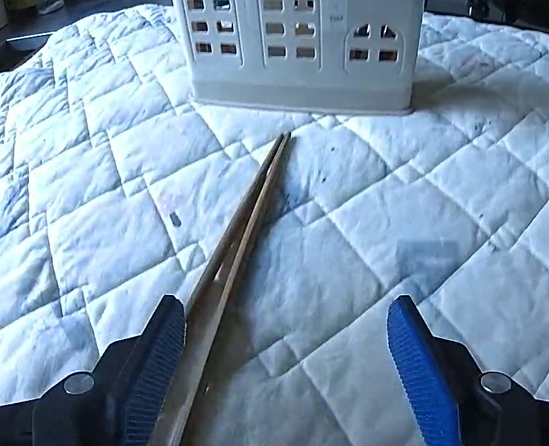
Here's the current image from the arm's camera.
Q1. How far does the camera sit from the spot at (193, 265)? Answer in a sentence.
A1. The distance from the camera to the spot at (193, 265) is 23.7 centimeters.

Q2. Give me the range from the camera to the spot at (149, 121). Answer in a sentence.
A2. In this image, the depth of the spot at (149, 121) is roughly 33.9 centimeters.

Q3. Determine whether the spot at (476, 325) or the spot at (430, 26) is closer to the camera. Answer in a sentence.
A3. From the camera's viewpoint, the closer of the spot at (476, 325) and the spot at (430, 26) is the spot at (476, 325).

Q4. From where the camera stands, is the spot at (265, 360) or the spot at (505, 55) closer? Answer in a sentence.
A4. Of the spot at (265, 360) and the spot at (505, 55), the shallower in depth is the spot at (265, 360).

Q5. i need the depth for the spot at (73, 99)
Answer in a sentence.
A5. The distance between the camera and the spot at (73, 99) comes out to 38.6 centimeters.

